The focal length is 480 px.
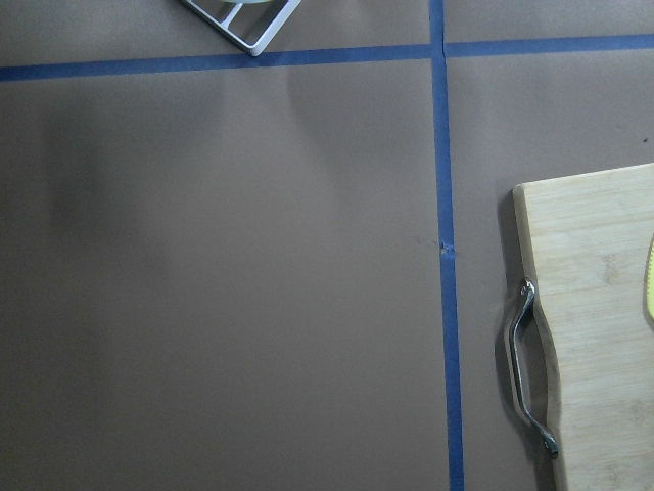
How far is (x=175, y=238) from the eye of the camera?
12.33 inches

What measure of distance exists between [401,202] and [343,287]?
0.224 ft

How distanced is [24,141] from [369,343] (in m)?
0.265

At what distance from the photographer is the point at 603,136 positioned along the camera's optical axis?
0.314m

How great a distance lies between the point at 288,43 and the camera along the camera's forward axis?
1.037ft

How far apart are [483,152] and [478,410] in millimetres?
170

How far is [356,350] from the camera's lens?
313 millimetres

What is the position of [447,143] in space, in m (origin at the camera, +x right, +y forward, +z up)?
(0.079, 0.315, 0.069)

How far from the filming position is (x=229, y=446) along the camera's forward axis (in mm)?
311

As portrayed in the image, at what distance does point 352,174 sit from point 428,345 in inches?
4.85

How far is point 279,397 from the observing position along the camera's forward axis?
1.023 feet

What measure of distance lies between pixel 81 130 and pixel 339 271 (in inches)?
7.67

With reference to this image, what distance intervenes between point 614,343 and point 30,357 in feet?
1.233

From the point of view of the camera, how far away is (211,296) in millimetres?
313

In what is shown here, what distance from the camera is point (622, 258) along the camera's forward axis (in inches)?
11.72

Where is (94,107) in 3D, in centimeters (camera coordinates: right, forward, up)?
(-15.4, 31.5, 9.3)

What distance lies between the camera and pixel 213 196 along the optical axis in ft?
1.029

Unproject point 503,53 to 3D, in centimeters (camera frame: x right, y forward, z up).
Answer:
(11.7, 31.6, 12.9)
